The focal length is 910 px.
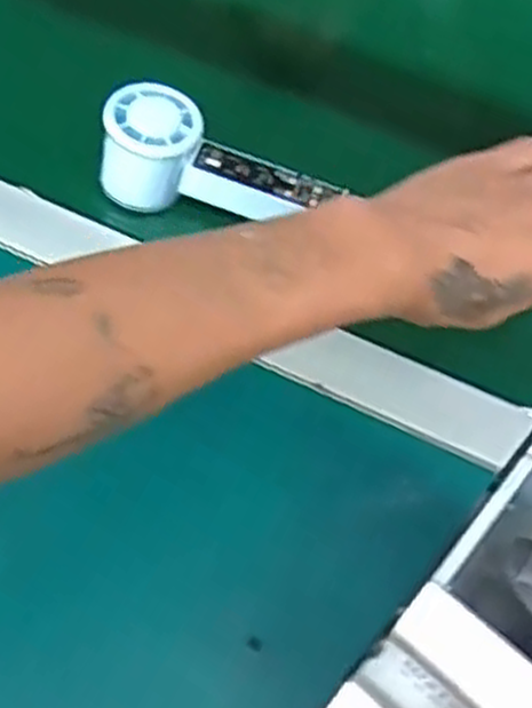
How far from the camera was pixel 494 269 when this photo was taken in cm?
42.3

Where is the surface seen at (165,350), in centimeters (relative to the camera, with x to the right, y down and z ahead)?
(-3.6, -0.2, 32.9)

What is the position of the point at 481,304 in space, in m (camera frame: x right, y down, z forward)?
(0.099, -0.024, 0.429)

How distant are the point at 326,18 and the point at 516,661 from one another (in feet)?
3.65

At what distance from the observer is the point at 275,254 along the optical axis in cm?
36.5

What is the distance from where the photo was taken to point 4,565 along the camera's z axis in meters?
0.47

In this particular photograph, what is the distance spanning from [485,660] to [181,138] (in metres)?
0.33

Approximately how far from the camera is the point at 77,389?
1.023ft

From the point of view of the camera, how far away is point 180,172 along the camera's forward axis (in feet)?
1.74

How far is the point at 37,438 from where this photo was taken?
0.31 meters

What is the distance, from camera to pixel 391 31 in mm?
1220

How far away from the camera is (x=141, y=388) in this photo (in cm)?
33.0

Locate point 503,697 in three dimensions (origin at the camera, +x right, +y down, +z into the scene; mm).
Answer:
(72, 104, 297)

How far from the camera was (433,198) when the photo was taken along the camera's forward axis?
0.42 meters

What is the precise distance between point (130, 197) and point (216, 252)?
21.6cm
